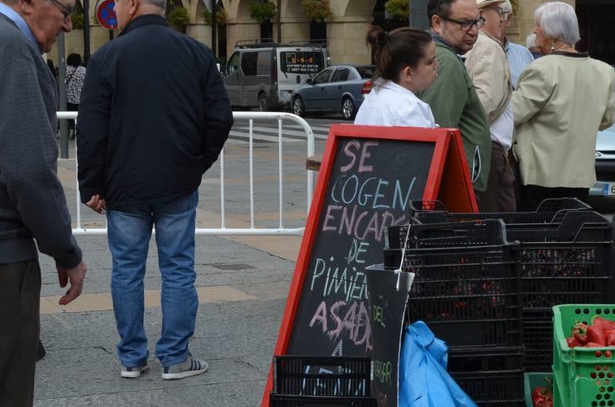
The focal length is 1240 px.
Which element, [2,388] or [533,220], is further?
[533,220]

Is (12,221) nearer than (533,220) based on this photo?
Yes

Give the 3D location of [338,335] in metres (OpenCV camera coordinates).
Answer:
(0.13, 0.54, 5.05)

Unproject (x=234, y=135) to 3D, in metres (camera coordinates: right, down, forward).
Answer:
(-1.67, -1.57, 28.48)

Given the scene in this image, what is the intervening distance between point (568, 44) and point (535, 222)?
270 centimetres

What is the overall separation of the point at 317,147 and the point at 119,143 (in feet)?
64.9

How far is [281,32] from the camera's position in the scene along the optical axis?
41980mm

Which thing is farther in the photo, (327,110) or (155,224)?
(327,110)

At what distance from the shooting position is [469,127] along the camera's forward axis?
628cm

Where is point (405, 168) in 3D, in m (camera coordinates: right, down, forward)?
(0.41, -0.15, 5.12)

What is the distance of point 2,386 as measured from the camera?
158 inches

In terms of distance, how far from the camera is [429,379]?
3.57 metres

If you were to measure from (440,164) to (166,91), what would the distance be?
1.90m

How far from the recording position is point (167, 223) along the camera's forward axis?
6.48 meters

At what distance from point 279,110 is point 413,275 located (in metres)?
35.2

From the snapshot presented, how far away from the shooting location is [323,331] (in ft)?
16.7

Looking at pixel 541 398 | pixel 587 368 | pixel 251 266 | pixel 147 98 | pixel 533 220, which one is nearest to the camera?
pixel 587 368

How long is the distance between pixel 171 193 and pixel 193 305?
0.61 m

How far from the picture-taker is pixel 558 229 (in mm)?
4451

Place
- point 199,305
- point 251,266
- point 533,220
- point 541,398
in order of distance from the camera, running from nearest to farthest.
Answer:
point 541,398 < point 533,220 < point 199,305 < point 251,266

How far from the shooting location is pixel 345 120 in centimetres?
3276

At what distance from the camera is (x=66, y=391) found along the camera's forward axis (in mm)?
6368

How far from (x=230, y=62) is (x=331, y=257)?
113 ft
